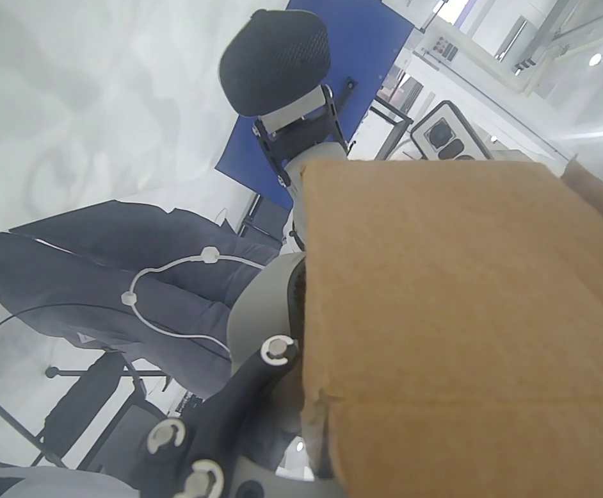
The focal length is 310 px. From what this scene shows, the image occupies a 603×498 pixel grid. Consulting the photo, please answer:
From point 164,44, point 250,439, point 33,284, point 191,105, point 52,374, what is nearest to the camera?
point 250,439

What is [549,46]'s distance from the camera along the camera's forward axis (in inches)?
187.11

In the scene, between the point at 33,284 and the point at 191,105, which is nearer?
the point at 191,105

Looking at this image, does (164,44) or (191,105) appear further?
(191,105)

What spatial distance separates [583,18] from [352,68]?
21.426ft

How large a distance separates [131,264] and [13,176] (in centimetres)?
63.4

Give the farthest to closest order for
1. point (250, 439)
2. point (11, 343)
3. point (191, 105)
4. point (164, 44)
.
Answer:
point (11, 343) > point (191, 105) > point (164, 44) > point (250, 439)

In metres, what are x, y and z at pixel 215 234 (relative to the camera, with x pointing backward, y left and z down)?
(-0.848, 0.231, -0.038)

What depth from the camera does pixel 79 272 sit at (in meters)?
0.741

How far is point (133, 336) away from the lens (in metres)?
0.732

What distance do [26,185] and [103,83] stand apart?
3.58 inches

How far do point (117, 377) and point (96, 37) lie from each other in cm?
154.1

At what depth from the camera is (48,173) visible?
0.226 metres

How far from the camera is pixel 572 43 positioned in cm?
452.1

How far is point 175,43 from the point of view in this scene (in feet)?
0.968

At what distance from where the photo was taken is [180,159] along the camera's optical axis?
0.430 m

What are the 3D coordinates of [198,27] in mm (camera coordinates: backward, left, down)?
(-316, 99, -213)

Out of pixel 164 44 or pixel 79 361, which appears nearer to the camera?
pixel 164 44

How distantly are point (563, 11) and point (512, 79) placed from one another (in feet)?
4.350

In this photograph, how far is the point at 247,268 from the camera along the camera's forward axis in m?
0.817

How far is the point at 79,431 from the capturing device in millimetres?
1173

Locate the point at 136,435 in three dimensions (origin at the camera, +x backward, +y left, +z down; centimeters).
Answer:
(-148.3, 85.0, 94.4)

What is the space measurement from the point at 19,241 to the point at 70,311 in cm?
23.1
